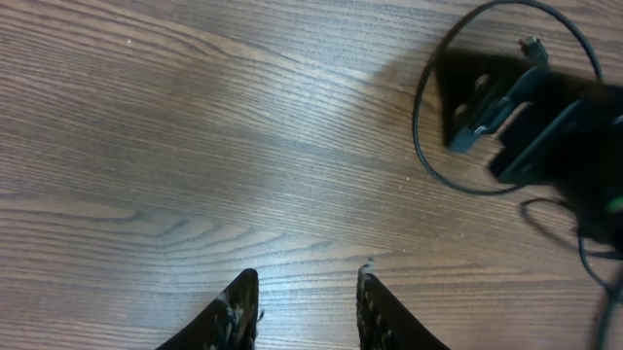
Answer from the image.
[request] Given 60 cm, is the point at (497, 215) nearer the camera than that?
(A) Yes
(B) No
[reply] (A)
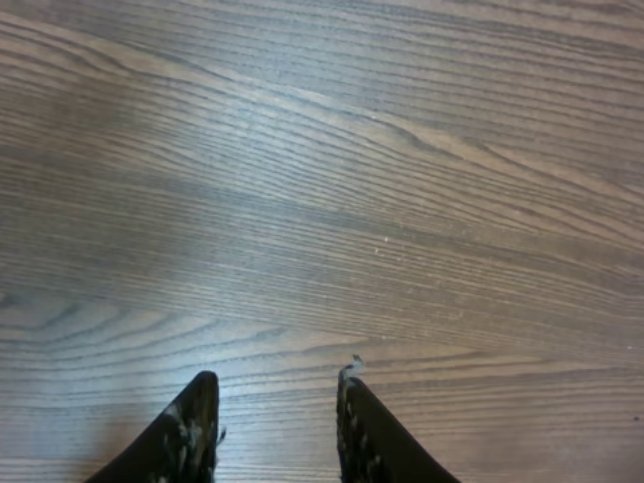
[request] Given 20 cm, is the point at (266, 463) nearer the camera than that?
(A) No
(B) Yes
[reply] (A)
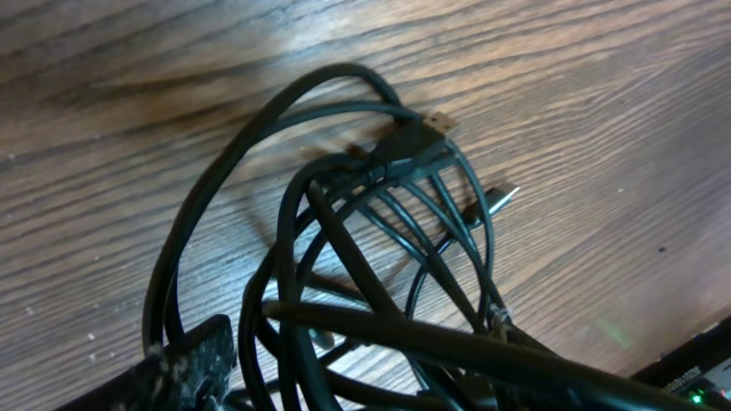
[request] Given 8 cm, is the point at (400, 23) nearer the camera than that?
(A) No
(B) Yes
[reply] (A)
